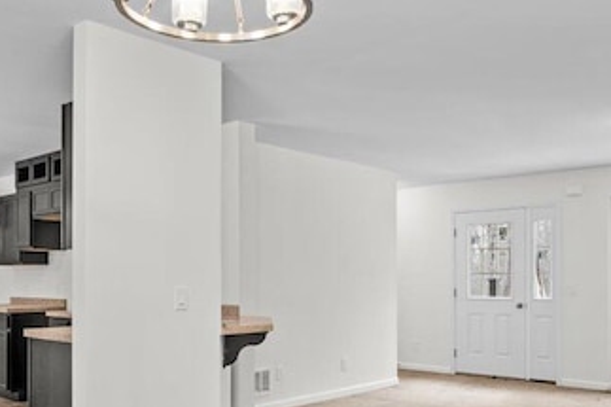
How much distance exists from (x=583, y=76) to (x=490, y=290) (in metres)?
4.54

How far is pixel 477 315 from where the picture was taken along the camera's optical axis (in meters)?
8.58

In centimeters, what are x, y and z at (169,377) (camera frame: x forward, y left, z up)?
(351, 73, -93)

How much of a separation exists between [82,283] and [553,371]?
640cm

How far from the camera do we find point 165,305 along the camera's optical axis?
3.53 metres

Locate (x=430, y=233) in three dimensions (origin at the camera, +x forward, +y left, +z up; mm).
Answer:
(9159, -1666, -422)

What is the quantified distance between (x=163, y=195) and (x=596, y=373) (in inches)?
238

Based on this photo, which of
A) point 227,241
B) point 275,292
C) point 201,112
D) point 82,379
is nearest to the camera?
point 82,379

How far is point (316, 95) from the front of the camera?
4.79 metres

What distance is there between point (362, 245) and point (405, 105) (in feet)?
8.54

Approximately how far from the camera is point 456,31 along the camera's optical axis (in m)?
3.61

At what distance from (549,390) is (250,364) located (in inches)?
152

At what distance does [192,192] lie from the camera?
3.74m

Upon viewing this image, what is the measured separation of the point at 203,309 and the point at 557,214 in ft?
18.5

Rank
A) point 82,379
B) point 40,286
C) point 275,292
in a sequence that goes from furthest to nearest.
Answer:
point 40,286 > point 275,292 > point 82,379

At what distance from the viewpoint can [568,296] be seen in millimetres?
7909

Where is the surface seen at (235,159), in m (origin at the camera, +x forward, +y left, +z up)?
(5.30, 0.55, 0.33)

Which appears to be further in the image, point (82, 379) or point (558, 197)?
point (558, 197)

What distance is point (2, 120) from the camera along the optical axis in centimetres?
536

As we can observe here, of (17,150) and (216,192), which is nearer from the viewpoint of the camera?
(216,192)

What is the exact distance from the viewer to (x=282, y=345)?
6.24 metres

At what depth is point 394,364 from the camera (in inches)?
306
